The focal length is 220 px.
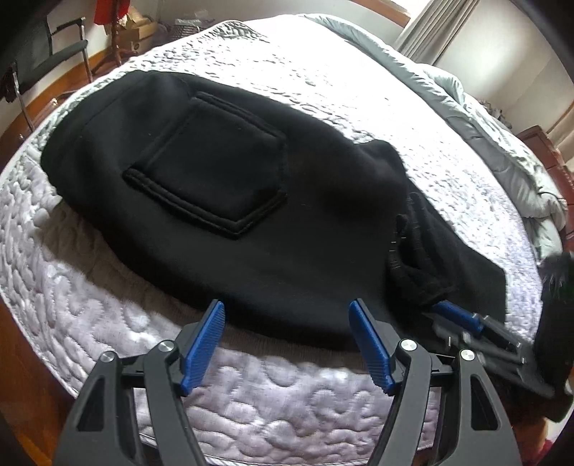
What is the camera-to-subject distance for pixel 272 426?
0.109 metres

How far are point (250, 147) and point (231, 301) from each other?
111 millimetres

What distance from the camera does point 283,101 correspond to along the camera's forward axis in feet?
0.847

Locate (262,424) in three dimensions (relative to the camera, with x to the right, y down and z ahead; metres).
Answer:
(-0.016, 0.118, 0.108)

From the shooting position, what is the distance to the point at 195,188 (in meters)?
0.136

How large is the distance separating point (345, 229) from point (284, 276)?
6.8cm

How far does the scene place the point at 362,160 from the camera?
0.184 meters

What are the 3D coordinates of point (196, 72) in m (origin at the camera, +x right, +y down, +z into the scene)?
(-0.142, -0.267, 0.245)

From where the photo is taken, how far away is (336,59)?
0.551 metres

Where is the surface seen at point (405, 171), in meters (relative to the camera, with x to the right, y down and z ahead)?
(0.136, -0.082, 0.218)

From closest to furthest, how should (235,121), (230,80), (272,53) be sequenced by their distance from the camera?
(235,121)
(230,80)
(272,53)

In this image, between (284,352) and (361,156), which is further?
(361,156)

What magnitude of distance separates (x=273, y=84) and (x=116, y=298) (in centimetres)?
34.2

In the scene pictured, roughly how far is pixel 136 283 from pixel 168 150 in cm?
9.4

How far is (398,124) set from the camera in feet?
1.271

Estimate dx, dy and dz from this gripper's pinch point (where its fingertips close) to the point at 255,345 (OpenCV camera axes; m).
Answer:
(-0.020, 0.031, 0.001)

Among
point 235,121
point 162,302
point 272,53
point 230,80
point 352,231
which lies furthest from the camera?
point 272,53

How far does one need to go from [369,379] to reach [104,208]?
230mm

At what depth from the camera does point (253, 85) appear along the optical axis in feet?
0.862

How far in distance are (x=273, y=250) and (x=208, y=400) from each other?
111mm

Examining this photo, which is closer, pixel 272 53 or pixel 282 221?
pixel 282 221

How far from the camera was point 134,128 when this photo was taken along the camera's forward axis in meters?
0.119

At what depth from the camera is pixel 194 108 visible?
14.0cm

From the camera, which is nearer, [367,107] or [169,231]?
[169,231]

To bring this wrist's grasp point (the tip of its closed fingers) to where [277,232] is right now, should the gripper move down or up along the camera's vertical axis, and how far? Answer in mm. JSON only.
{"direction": "up", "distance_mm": 43}

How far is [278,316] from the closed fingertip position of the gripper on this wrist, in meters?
0.012

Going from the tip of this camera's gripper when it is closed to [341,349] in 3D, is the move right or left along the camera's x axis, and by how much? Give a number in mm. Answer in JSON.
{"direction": "right", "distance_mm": 40}
